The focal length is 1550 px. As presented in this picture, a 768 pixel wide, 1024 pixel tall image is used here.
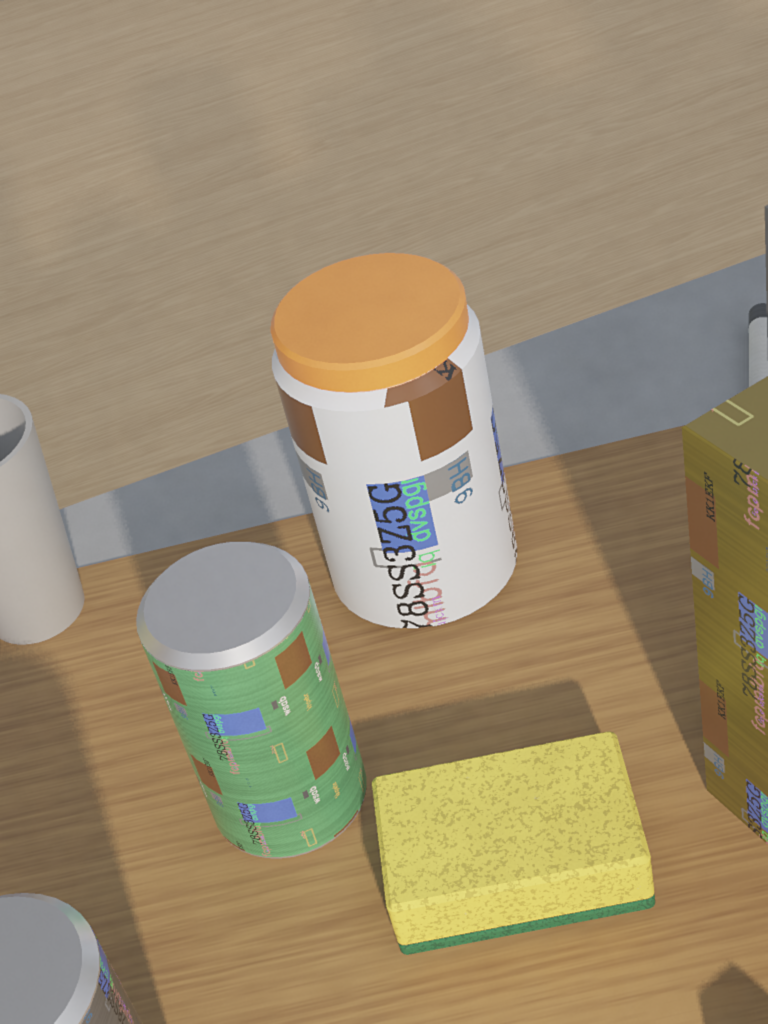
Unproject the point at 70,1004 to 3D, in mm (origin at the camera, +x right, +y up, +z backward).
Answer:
(-92, -144, -454)

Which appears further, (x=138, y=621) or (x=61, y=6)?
(x=61, y=6)

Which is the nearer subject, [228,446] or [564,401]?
[564,401]

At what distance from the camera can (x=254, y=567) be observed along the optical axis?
581mm

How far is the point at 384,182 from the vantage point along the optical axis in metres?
2.60

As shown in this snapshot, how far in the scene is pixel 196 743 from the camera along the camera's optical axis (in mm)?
588

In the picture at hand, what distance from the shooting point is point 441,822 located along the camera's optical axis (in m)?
0.59

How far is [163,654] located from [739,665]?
0.20m

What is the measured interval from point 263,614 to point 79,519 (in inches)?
11.27

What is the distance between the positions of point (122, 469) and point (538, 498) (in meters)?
1.45

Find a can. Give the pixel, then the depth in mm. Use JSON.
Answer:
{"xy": [255, 697], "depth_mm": 563}

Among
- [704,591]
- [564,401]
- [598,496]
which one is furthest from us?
[564,401]

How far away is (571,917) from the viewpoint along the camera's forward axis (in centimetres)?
58.0

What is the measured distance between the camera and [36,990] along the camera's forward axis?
45.9 cm

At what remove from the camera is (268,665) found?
0.56 m

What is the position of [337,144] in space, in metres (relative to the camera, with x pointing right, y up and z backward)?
(-0.082, 0.648, -2.731)

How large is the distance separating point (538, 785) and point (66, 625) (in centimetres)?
27.3

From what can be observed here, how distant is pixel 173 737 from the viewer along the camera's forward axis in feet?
2.27
